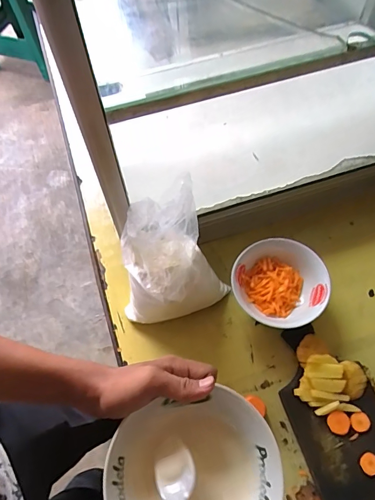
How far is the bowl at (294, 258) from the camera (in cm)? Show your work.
Opposite edges: (231, 283), (331, 283)
Actual size ≈ 16.7 cm
Size in the image = 331 - 231 = 100 px
Focal length ≈ 380 px
Depth = focal length × actual size / size in the image = 380 × 16.7 / 100 = 63.5 cm
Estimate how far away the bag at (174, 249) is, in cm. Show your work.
Opposite edges: (141, 200), (183, 316)
Actual size ≈ 18.9 cm
Size in the image = √((183 - 141)² + (316 - 200)²) = 123 px
Depth = focal length × actual size / size in the image = 380 × 18.9 / 123 = 58.4 cm
